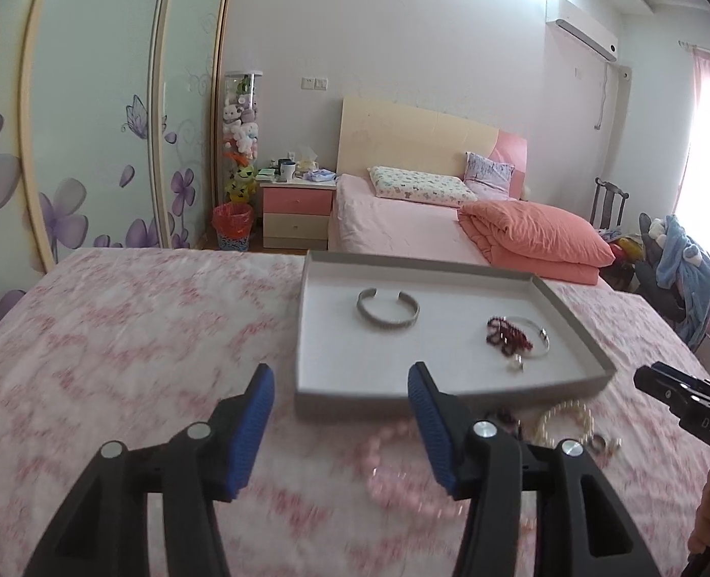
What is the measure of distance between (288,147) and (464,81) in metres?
1.41

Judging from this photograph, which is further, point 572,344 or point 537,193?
point 537,193

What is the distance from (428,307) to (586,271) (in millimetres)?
1336

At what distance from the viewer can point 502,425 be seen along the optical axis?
0.721 ft

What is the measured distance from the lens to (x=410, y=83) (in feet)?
6.08

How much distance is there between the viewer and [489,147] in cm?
207.3

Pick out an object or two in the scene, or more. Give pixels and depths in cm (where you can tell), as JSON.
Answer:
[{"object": "pink bead bracelet", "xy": [394, 466]}, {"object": "thin silver bangle", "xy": [539, 339]}, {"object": "folded coral quilt", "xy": [536, 240], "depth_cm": 112.7}, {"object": "dark red bead string", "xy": [508, 337]}, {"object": "red bin", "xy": [233, 225], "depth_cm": 179.9}, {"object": "pearl bracelet", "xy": [567, 420]}]

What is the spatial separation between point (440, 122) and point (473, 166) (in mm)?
405

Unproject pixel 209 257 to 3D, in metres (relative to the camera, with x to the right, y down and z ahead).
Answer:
(-0.199, -0.044, 0.395)

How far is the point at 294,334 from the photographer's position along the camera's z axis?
290mm

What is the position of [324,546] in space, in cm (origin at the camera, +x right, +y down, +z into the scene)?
(-1.6, 14.9, 13.4)

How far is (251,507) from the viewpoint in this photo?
14.8cm

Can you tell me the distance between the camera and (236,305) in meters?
0.32

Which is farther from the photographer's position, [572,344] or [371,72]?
[371,72]

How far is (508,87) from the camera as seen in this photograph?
1866 millimetres

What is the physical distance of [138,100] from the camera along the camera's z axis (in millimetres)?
902

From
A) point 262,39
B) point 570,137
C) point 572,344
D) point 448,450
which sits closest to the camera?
point 448,450

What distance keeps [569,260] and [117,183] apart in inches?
75.93
